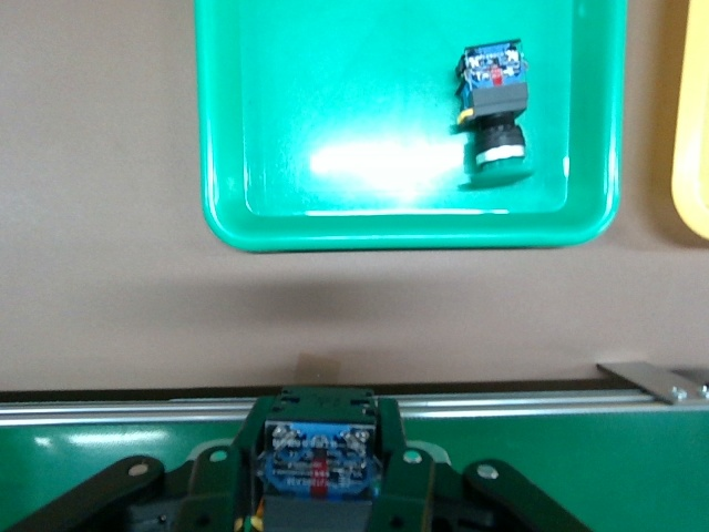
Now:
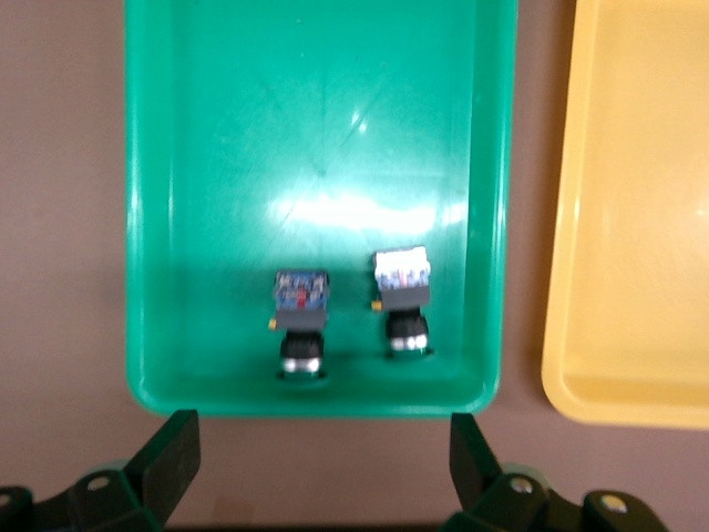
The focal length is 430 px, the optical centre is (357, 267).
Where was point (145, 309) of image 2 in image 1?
[217, 132]
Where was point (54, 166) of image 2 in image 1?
out of view
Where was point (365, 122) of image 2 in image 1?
out of view
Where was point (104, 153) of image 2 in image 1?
out of view
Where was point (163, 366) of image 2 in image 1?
[236, 203]
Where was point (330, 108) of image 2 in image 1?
out of view
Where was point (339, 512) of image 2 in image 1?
[433, 367]
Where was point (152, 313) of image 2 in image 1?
[223, 139]
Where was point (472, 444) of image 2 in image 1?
on the gripper
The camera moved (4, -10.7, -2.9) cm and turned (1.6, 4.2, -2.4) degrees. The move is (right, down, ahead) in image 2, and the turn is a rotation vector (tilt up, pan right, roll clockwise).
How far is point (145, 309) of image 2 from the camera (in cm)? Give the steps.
In image 1: (217, 132)
Lens distortion: small
Corrected for the turn = (217, 132) rotated by (-1.6, -4.2, 2.4) degrees = (188, 135)
Parallax in y = 135 - 309 = -174 px
Pixels from centre = 135 - 267 = -132 px
Depth = (focal length · move down - pixels from centre · move ahead) / parallax = (430 · (-10.7) - (-132) · (-2.9)) / (-174) = (-4601 - 382.8) / (-174) = -4983.8 / (-174) = 28.6 cm
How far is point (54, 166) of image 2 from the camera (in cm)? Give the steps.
In image 1: out of view, so can't triangulate
Depth ≈ 29.4 cm
